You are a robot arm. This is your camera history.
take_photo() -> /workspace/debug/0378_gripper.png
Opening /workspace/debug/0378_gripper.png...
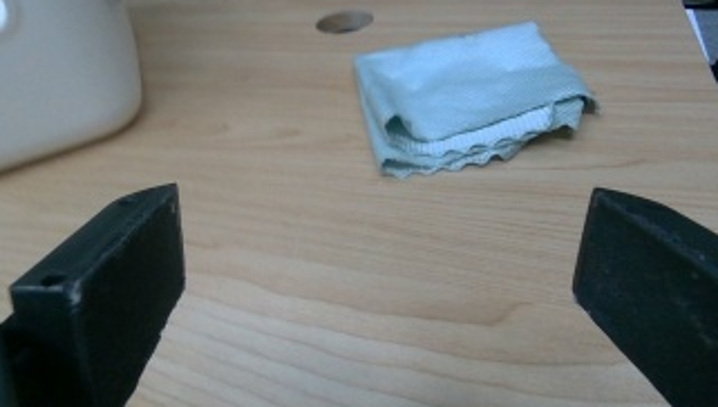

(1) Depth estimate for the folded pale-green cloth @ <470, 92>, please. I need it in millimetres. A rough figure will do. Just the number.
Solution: 288
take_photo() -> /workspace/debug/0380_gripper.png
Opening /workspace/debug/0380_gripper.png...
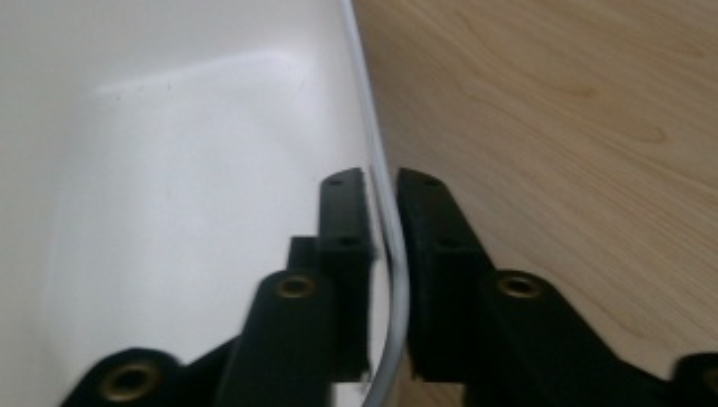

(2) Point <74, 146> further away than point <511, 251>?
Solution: Yes.
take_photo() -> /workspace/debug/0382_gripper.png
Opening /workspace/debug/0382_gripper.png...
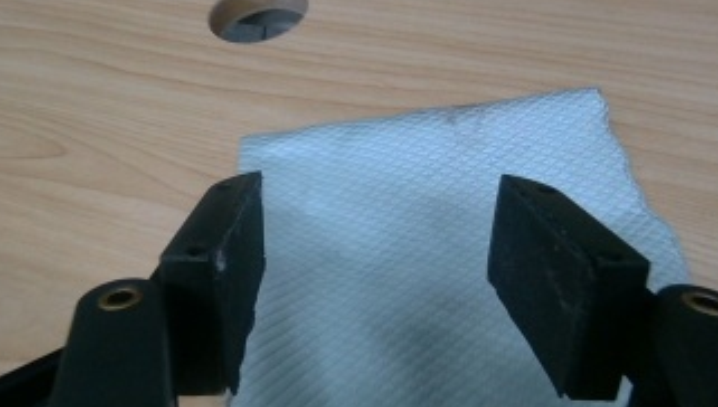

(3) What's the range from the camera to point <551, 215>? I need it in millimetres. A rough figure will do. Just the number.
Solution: 84
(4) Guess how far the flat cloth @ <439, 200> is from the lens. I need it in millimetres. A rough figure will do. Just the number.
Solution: 155
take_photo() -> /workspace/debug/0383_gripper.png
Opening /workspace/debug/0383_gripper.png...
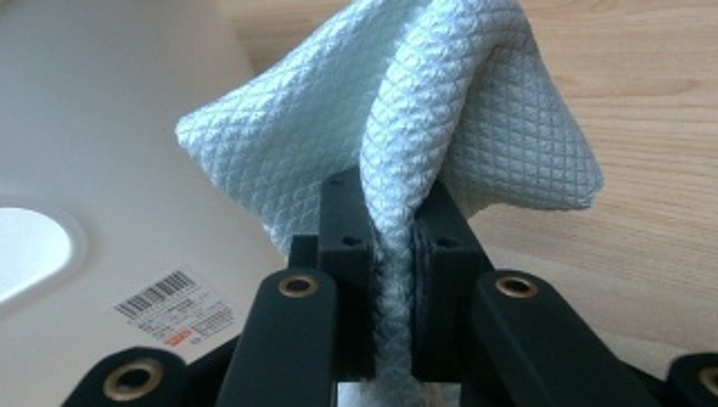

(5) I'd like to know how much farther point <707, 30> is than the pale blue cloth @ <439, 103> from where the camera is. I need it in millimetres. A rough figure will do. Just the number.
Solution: 127
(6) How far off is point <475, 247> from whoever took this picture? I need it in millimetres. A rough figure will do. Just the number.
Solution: 79
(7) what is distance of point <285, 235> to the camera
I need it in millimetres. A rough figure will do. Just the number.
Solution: 111
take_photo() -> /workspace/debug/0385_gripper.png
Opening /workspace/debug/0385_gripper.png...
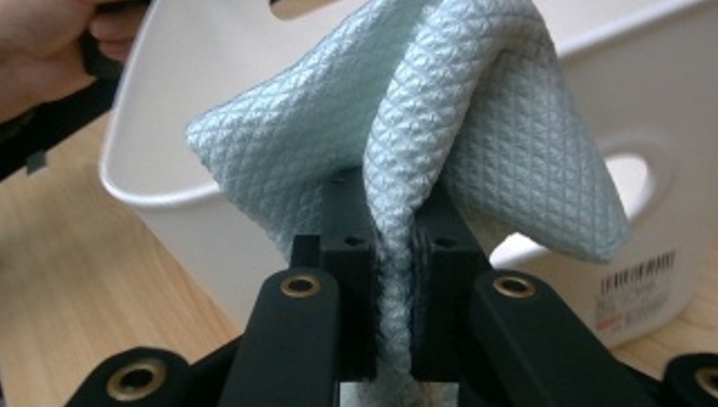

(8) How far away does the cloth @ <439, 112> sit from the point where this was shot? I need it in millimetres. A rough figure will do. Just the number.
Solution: 86
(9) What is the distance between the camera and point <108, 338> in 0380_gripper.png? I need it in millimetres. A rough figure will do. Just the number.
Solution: 212
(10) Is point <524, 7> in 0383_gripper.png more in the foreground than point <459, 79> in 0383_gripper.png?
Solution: No.
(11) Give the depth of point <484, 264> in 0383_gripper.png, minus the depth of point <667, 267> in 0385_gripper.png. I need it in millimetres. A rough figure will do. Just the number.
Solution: -97
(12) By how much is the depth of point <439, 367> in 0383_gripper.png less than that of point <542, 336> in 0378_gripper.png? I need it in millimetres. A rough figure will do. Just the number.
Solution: 94
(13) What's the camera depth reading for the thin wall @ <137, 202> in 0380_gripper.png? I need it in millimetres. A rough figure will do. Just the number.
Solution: 246
